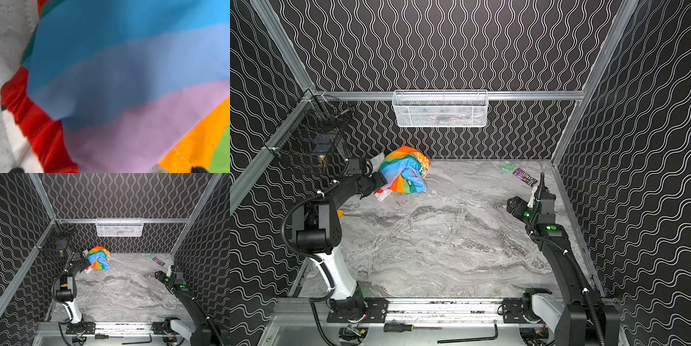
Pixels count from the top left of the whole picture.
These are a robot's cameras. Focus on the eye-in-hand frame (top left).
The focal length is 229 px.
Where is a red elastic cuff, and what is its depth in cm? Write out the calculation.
Pixel: (48, 143)
Endpoints: (31, 145), (62, 127)
Span in the image = √((62 − 31)² + (145 − 127)²) = 36 px
Actual span ≈ 2.0 cm
Depth = focal length × actual span ÷ span in the image = 229 × 2.0 ÷ 36 = 12.7 cm
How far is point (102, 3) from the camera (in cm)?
11.0
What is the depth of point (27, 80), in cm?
12.6
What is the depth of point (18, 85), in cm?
12.8
